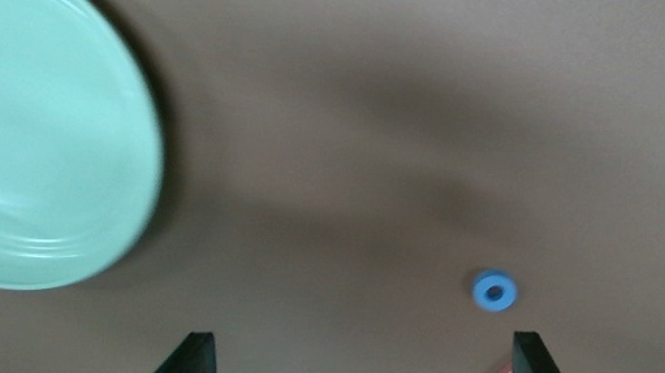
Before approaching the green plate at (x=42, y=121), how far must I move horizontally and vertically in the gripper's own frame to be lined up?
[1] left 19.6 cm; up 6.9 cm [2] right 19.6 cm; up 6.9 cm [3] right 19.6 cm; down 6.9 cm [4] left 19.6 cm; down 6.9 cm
[1] left 19.6 cm; up 6.9 cm
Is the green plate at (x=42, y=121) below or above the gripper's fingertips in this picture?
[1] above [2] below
[1] above
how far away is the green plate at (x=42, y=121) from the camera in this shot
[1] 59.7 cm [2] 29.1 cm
[2] 29.1 cm
